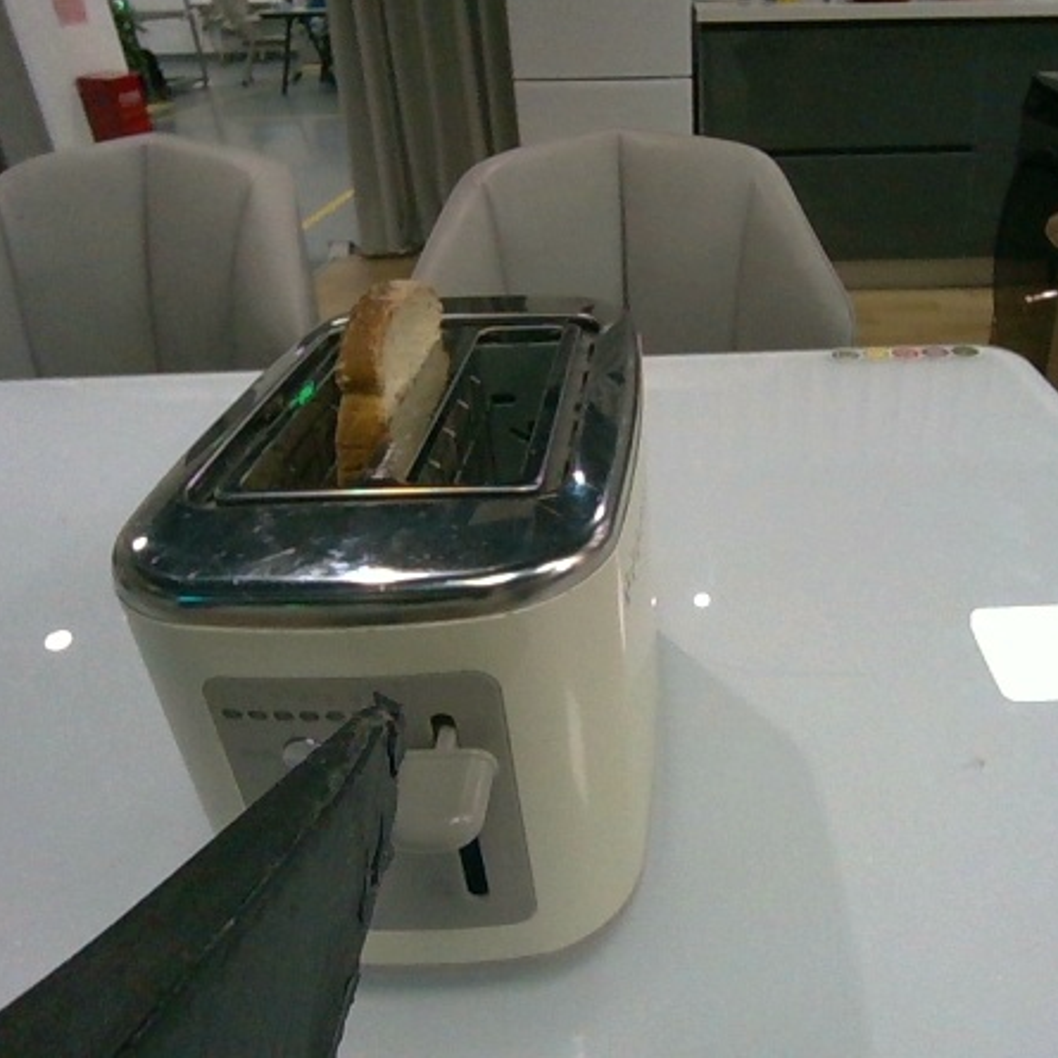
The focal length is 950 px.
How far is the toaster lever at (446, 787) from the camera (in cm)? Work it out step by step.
Physical span ≈ 3.5 cm
Opposite edges: (439, 854), (454, 726)
Span in the image = √((454 - 439)² + (854 - 726)²) = 129 px
Distance from the camera = focal length · physical span / span in the image = 950 · 3.5 / 129 = 25.8 cm
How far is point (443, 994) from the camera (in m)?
0.35
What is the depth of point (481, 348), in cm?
41.7
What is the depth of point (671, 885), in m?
0.39
